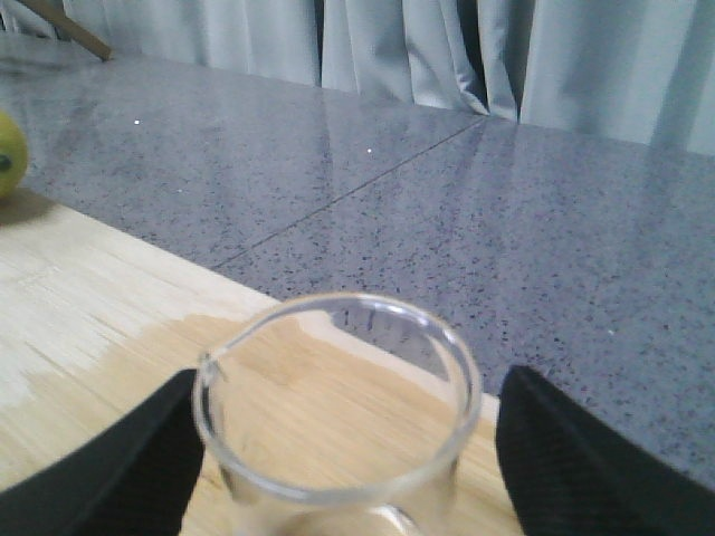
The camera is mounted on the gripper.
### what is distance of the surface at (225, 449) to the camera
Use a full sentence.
The z-distance from the camera to the surface at (225, 449) is 10.1 centimeters.

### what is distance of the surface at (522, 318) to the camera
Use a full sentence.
The z-distance from the camera to the surface at (522, 318) is 24.5 centimeters.

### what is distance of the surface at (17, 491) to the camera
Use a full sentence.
The z-distance from the camera to the surface at (17, 491) is 7.0 centimeters.

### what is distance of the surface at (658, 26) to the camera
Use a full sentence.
The z-distance from the camera to the surface at (658, 26) is 41.1 centimeters.

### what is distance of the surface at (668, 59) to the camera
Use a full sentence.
The z-distance from the camera to the surface at (668, 59) is 41.6 centimeters.

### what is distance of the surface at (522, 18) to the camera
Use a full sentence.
The z-distance from the camera to the surface at (522, 18) is 45.0 centimeters.

